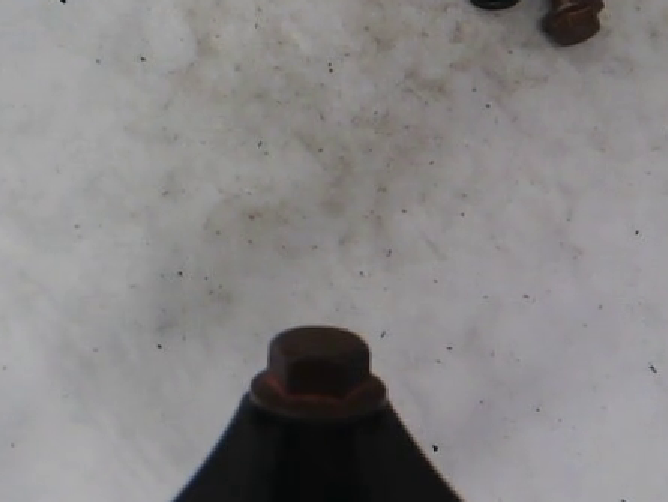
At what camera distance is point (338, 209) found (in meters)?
0.25

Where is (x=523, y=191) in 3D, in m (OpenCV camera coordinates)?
(0.065, -0.020, 0.257)

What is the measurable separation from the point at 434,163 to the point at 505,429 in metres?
0.09

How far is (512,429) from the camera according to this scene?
24.7 cm

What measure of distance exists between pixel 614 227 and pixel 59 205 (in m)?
0.19

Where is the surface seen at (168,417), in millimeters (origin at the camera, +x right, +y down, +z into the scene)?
(-52, 53, 234)

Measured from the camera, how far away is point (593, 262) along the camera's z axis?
257 millimetres

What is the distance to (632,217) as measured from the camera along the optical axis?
0.26 m

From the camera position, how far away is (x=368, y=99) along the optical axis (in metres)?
0.25

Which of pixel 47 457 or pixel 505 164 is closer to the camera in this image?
pixel 47 457

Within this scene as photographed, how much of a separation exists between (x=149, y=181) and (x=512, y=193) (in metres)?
0.12

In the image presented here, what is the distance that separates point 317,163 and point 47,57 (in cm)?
9.6

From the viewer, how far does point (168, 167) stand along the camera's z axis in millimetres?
243

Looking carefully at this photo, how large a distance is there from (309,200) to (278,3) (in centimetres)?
7.0

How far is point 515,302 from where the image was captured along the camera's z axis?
25.2cm

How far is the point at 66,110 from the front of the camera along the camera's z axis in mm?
241

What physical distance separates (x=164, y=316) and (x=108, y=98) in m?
0.07

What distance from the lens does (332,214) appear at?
0.25m

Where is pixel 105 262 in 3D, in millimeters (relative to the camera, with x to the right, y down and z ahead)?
(-74, 4, 237)
